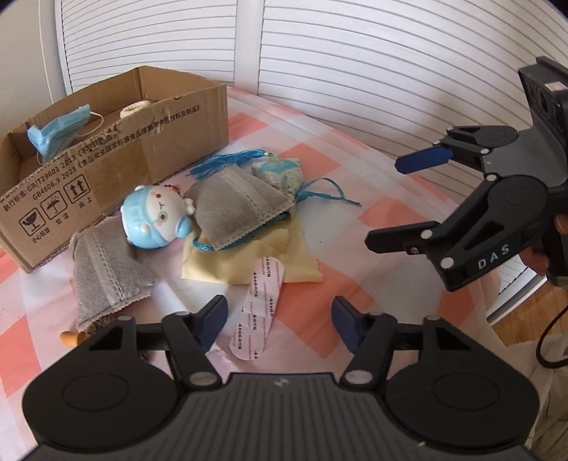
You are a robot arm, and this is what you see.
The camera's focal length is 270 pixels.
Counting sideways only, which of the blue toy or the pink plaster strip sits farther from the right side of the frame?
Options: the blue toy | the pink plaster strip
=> the blue toy
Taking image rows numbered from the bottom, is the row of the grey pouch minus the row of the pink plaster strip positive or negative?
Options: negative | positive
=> positive
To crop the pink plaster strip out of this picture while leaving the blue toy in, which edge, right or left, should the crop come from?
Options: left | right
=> right
